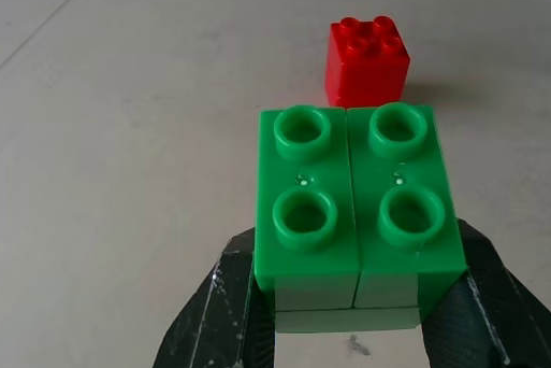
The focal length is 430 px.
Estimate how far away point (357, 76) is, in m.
0.184
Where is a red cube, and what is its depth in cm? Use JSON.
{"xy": [366, 68], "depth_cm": 18.1}
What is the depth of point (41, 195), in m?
0.179
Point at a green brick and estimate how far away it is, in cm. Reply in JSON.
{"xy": [305, 246], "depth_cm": 6.8}
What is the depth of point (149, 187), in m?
0.182
